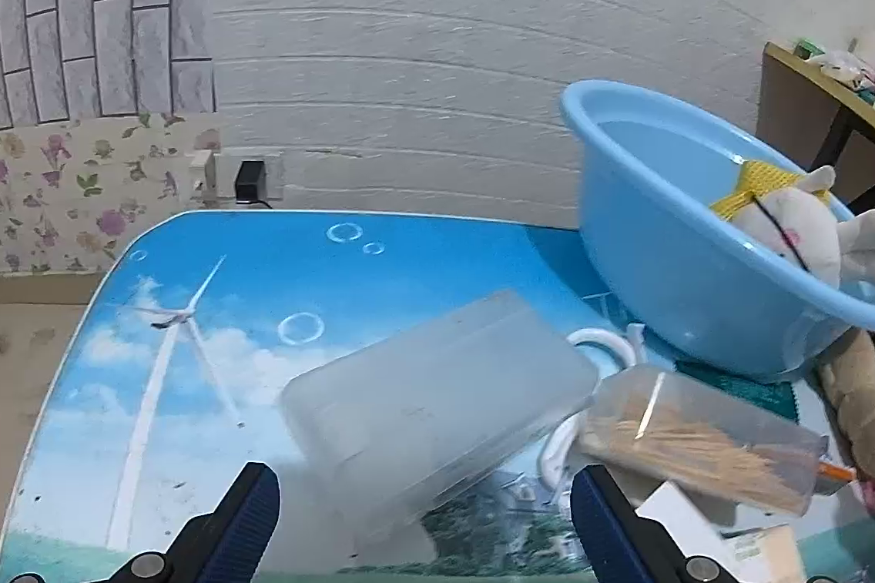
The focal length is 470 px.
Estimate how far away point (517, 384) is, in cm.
17.4
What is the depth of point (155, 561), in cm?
6.7
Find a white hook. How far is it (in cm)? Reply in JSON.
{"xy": [605, 344], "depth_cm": 22.4}
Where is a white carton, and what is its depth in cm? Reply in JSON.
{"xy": [685, 522], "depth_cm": 12.8}
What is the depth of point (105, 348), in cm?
19.1
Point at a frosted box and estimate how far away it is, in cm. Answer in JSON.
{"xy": [436, 398], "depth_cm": 16.1}
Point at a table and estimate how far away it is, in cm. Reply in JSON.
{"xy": [174, 383], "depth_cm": 18.5}
